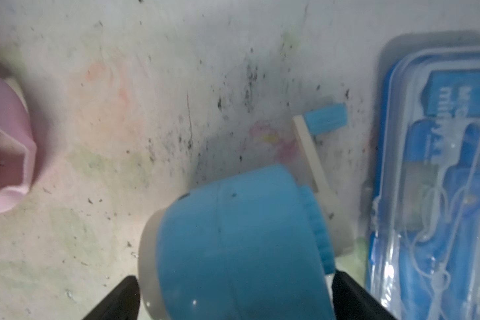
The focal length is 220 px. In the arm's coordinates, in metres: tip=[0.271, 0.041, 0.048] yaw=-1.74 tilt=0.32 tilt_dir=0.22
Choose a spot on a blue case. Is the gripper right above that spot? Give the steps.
Blue case: pixel (452, 92)
Going straight down, the gripper lands at: (238, 239)
Error right in the image ≈ 0.092 m
Error up in the image ≈ 0.076 m
Image right, in the arm's axes = (cos(yaw), sin(yaw)) = (cos(-1.74), sin(-1.74)) = (-0.168, -0.986)
Image up, in the arm's axes = (-sin(yaw), cos(yaw)) = (0.986, -0.168)
Move = error right × image right + error up × image up = 0.092 × (-0.168, -0.986) + 0.076 × (0.986, -0.168) = (0.059, -0.103) m
Goal = tip + move = (0.271, 0.041) + (0.059, -0.103) = (0.330, -0.062) m
Length of the move = √(0.059² + (-0.103)²) = 0.119 m
Lined up (within 0.02 m)? 0.119 ≥ 0.02, so no
